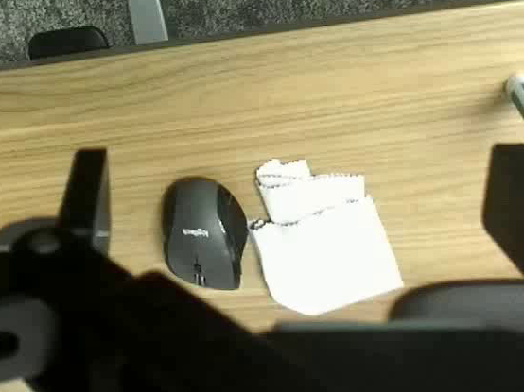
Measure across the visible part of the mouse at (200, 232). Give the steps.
Physical span ≈ 7.0 cm
Opposite edges: (161, 231), (247, 235)
Span in the image = √((247 - 161)² + (235 - 231)²) = 86 px
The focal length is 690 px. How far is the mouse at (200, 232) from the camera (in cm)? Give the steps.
Distance = focal length · physical span / span in the image = 690 · 7.0 / 86 = 56.2 cm
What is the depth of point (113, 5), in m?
1.367
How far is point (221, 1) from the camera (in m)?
1.315
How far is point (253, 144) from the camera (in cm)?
55.5
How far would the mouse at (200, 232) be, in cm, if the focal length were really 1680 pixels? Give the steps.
Distance = focal length · physical span / span in the image = 1680 · 7.0 / 86 = 136.7 cm
